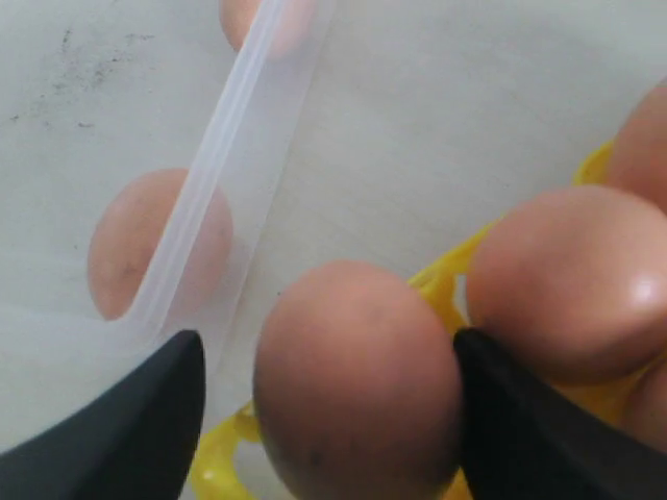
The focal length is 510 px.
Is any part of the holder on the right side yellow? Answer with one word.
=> Yes
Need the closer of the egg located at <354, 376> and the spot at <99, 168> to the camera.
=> the egg located at <354, 376>
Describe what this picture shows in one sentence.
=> Dark gripper fingers are around a brown egg at the edge of a yellow holder with more brown eggs in it, while two more eggs are seen by a clear plastic edge on a pale surface.
